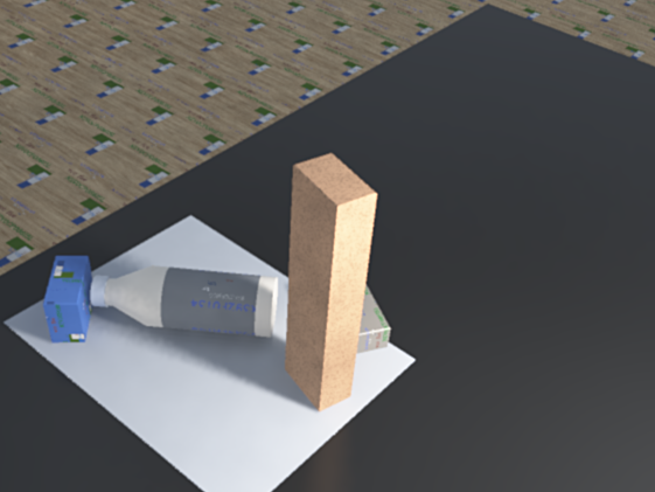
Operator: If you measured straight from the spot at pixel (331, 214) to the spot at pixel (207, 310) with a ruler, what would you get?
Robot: 0.221 m
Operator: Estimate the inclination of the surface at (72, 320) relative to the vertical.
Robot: 0°
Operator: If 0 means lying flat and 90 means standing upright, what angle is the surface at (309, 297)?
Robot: 90°
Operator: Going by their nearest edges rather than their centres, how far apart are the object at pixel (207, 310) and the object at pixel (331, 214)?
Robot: 0.029 m
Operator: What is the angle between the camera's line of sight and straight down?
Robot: 50°
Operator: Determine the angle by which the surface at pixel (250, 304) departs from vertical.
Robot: 45°
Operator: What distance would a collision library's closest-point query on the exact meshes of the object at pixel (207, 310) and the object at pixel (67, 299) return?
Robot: 0.005 m
